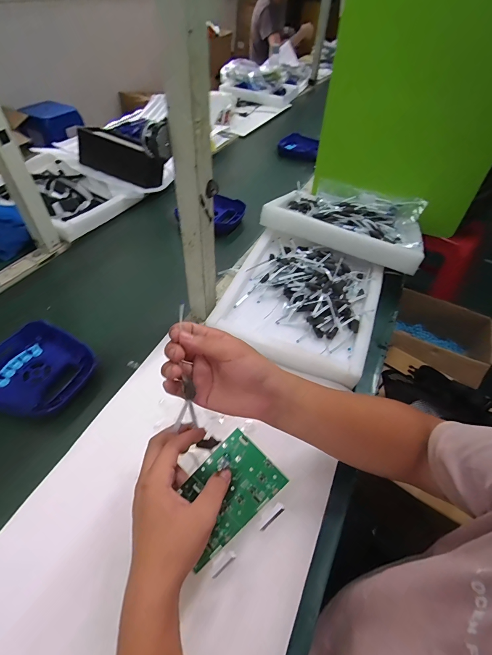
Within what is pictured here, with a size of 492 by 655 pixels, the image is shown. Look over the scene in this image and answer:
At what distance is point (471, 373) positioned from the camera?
4.117 ft

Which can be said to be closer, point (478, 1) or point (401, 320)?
point (478, 1)

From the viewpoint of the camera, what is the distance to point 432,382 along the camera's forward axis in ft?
2.114

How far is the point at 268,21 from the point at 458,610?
270.4cm

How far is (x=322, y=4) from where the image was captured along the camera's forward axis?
1576 mm

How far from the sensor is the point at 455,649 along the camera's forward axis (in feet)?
0.773

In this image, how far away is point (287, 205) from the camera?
82.6 cm

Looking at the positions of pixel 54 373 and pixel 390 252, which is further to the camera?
pixel 390 252

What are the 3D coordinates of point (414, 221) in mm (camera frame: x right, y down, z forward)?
(418, -262, 798)

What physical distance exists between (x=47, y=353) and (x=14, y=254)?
1.072ft

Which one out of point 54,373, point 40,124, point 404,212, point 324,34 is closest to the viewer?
point 54,373

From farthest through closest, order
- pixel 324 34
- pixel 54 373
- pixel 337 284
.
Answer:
1. pixel 324 34
2. pixel 337 284
3. pixel 54 373

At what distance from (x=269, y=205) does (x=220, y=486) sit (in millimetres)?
572

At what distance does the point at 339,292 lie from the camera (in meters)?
0.647

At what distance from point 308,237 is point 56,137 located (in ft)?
6.549

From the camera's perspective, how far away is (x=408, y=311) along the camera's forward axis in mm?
1503

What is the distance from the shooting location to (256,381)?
0.349 meters

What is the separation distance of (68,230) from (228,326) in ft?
1.660

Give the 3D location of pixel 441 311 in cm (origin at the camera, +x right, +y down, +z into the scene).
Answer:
(86.8, -7.0, 143.2)

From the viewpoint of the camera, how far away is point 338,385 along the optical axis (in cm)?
55.4

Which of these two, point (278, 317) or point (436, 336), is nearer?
point (278, 317)

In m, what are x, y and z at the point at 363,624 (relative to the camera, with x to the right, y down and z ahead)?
(0.124, 0.315, 0.341)

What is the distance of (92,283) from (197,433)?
0.585m
